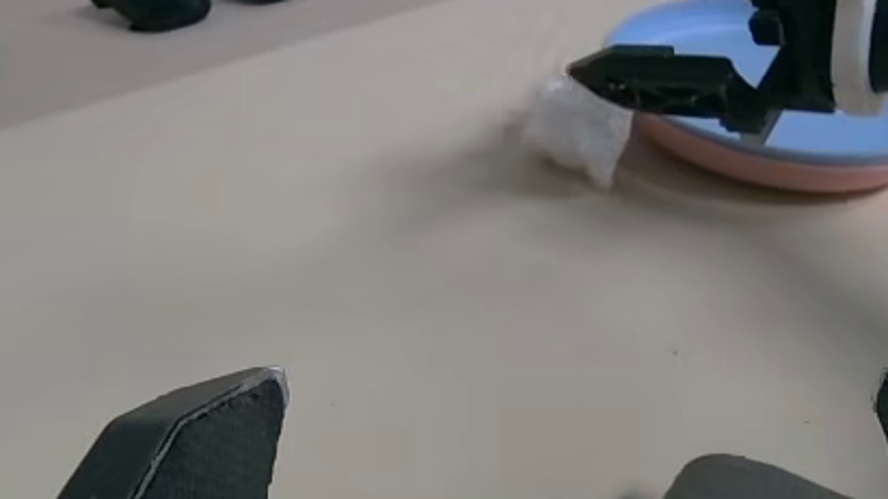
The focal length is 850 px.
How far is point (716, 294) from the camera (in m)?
0.344
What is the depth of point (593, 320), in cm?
32.6
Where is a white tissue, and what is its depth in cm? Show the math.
Pixel: (580, 132)
Opposite edges: (530, 103), (621, 152)
Apparent span = √((621 − 530)² + (152 − 103)²) = 103 px
Actual span ≈ 5.0 cm
Depth = focal length × actual span ÷ apparent span = 850 × 5.0 ÷ 103 = 41.3 cm
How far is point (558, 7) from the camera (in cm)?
59.5
